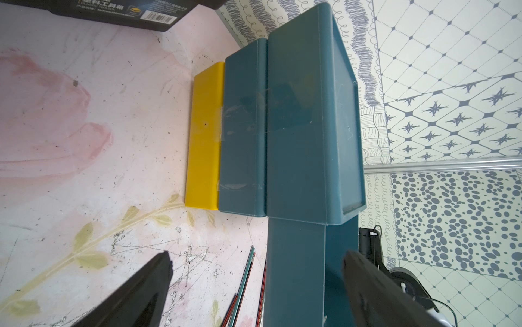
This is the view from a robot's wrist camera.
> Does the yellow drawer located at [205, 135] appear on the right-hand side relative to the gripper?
No
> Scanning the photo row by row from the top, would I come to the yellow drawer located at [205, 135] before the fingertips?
Yes
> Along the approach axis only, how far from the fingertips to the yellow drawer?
About 7.4 in
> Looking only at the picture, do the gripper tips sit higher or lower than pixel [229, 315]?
Higher
